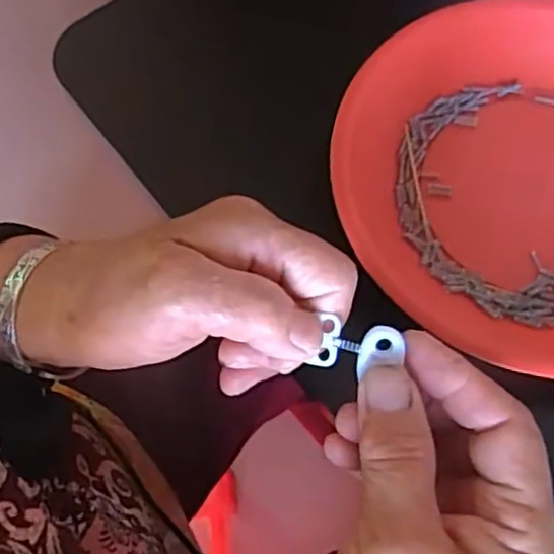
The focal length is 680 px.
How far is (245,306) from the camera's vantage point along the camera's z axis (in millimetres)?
216

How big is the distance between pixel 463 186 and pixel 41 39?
133.4cm

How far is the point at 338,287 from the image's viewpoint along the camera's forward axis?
23.7cm

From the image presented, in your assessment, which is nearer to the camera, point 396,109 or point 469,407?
point 469,407

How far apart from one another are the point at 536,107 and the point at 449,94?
4.6 cm

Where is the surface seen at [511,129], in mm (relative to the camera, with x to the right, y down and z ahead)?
(119, -74, 357)

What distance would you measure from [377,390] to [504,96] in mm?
210

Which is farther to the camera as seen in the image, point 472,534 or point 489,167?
point 489,167

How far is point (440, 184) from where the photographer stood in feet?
1.122

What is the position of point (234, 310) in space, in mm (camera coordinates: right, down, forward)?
(-13, 11, 215)

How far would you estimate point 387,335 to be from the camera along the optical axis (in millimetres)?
231

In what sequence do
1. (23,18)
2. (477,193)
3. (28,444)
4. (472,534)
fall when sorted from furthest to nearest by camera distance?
(23,18) → (477,193) → (28,444) → (472,534)

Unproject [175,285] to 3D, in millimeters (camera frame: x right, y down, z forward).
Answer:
(-32, 3, 211)

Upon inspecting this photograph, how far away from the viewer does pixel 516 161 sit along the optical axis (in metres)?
0.348

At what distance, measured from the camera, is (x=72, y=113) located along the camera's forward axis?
1.512 m

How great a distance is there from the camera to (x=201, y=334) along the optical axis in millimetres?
221

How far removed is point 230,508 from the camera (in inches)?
37.58

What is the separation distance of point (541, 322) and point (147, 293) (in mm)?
188

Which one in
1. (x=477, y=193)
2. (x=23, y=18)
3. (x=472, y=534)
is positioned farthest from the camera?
(x=23, y=18)

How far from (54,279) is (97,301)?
3.0 centimetres

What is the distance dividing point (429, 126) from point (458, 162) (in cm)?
2.5

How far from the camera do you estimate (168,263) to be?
21.5cm

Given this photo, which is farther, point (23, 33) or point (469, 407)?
point (23, 33)
